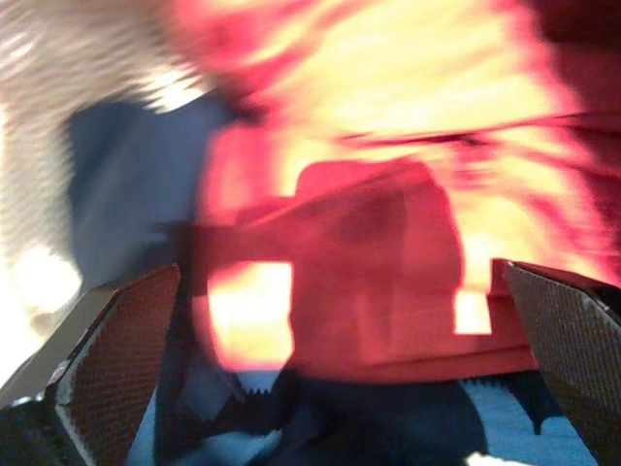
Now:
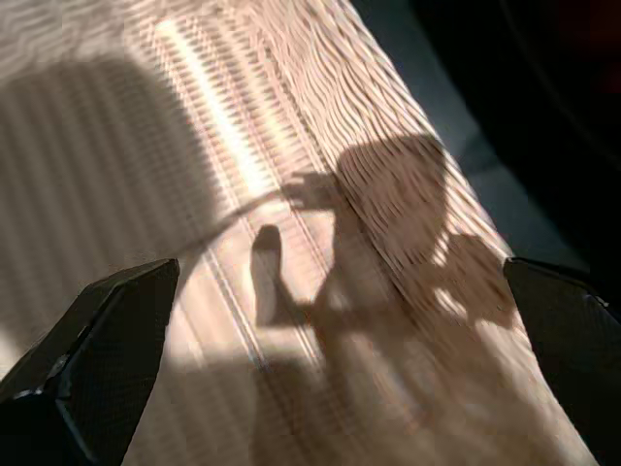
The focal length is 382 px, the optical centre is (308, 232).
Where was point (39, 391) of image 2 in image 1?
on the gripper
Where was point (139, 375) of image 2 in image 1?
on the gripper
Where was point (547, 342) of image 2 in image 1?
on the gripper
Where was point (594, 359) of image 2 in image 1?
on the gripper
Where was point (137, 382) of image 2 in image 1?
on the gripper
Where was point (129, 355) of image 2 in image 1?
on the gripper
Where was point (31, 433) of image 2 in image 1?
on the gripper
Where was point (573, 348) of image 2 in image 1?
on the gripper
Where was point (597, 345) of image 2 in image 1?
on the gripper
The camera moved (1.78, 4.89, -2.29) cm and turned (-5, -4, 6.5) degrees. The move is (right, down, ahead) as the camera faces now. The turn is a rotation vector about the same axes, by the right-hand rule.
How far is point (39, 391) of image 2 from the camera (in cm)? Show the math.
In image 1: it moves with the camera, so can't triangulate
Estimated depth ≈ 5.6 cm
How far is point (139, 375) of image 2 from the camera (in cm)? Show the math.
In image 1: it moves with the camera, so can't triangulate
Estimated depth ≈ 8.2 cm
